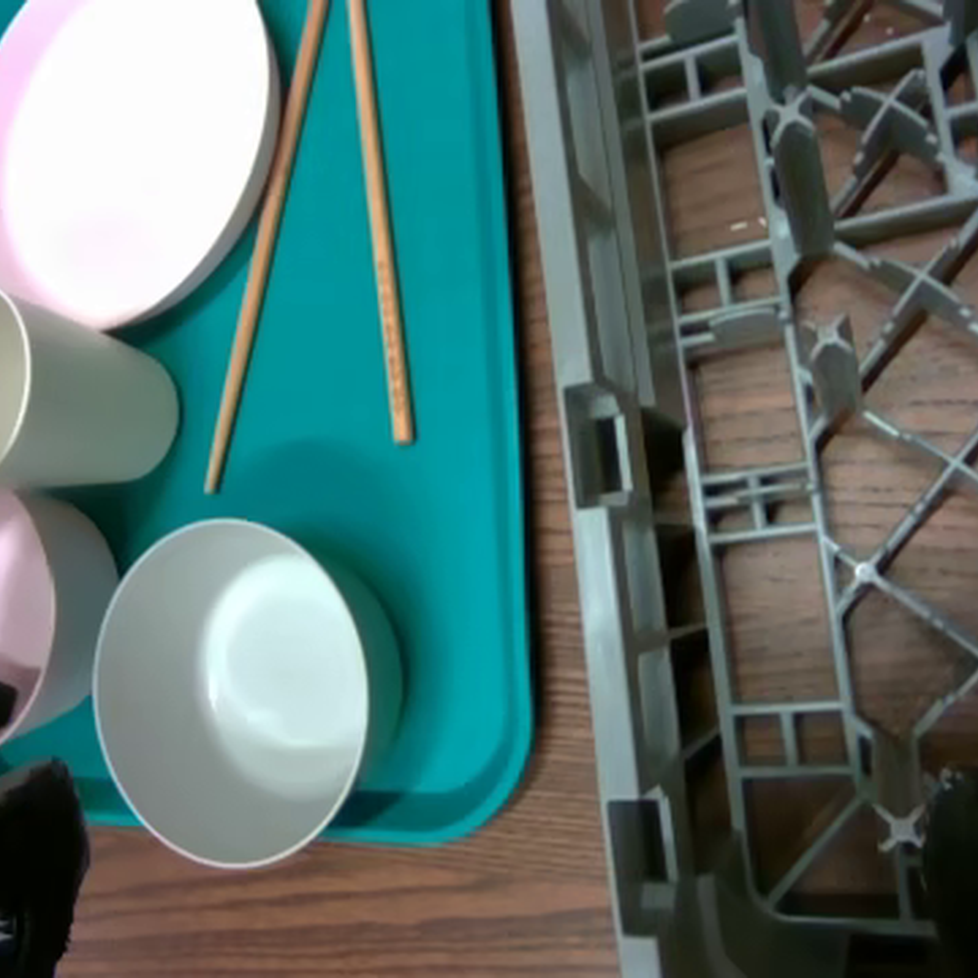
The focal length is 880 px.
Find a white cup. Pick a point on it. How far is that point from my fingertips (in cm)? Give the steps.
Where the fingertips would meet: at (498, 809), depth ≈ 9.5 cm
White cup: at (33, 387), depth ≈ 30.4 cm
Forward = object depth - fingertip depth = 30.4 - 9.5 = 20.9 cm
Right of the fingertips ≈ -16.1 cm
Down from the fingertips ≈ -6.9 cm
Straight-line distance = √(forward² + right² + down²) = √(20.9² + (-16.1)² + (-6.9)²) = 27.3 cm
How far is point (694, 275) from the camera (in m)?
0.291
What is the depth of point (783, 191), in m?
0.234
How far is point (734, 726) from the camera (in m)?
0.277
